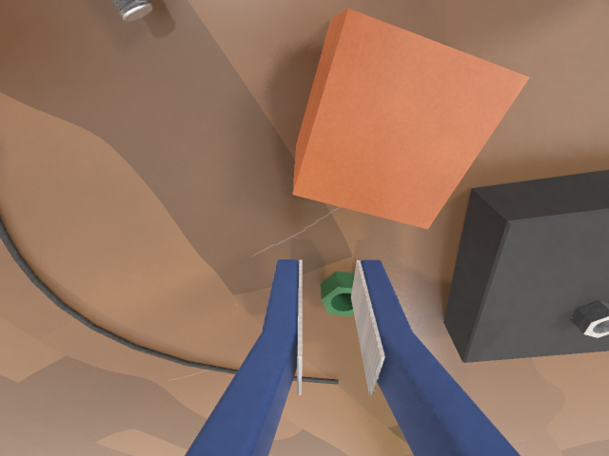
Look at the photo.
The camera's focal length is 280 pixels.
Question: Okay, the nut @ x=334, y=288 versus the cube @ x=395, y=120: which one's closer to the camera?
Answer: the cube

Question: How far does the spot at pixel x=238, y=148 lie from the point of view of this shot?
Answer: 3.8 inches

Question: For this image, is the camera closer to the spot at pixel x=130, y=30 or not, when compared with the spot at pixel x=132, y=210?
Answer: yes

Question: depth from camera for the box @ x=530, y=268
Answer: 3.8 inches

Question: Depth-wise, the spot at pixel x=34, y=309 or the spot at pixel x=217, y=29: which comes first?
Answer: the spot at pixel x=217, y=29

